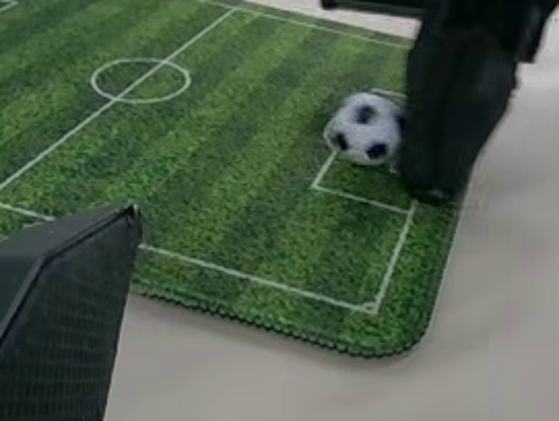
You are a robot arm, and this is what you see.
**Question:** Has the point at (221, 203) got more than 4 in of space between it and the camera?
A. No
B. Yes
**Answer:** B

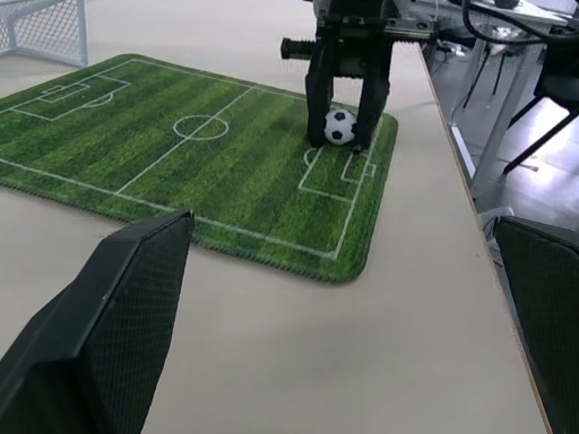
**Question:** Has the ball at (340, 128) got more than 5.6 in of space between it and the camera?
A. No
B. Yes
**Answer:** B

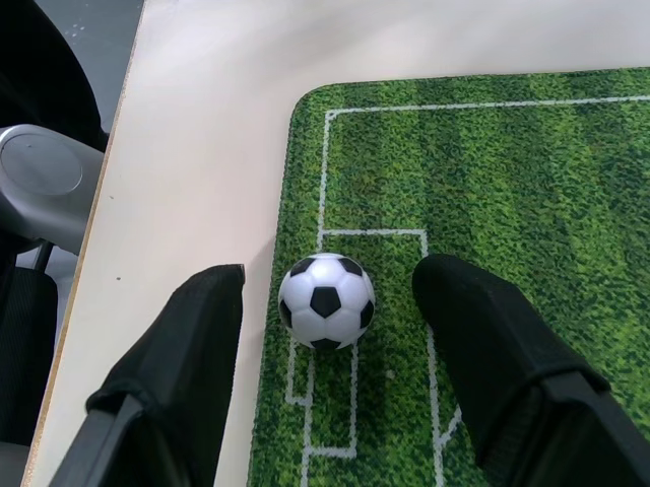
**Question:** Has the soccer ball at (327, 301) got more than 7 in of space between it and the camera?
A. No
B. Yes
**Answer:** A

